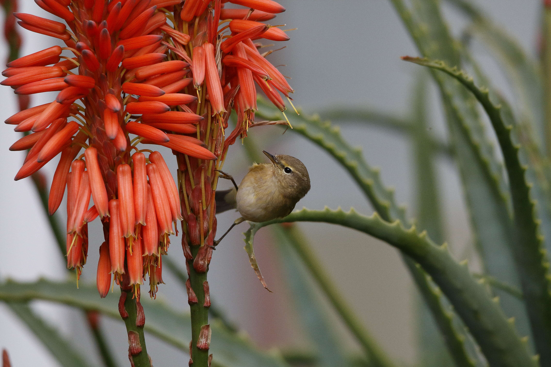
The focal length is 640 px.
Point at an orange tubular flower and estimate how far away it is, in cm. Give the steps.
Pixel: (125, 200)
Edge pixels: (124, 164), (128, 236)
Size in pixels = sqrt((128 - 124)**2 + (236 - 164)**2) = 72 px
True size ~ 3.3 cm
Depth = focal length * true size / size in pixels = 640 * 3.3 / 72 = 29.3 cm
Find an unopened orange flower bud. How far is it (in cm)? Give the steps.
Pixel: (213, 80)
Edge pixels: (207, 43), (219, 113)
Size in pixels = sqrt((219 - 207)**2 + (113 - 43)**2) = 71 px
True size ~ 3.3 cm
Depth = focal length * true size / size in pixels = 640 * 3.3 / 71 = 29.7 cm
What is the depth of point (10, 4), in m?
0.41
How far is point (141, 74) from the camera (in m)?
0.30
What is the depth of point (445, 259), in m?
0.38
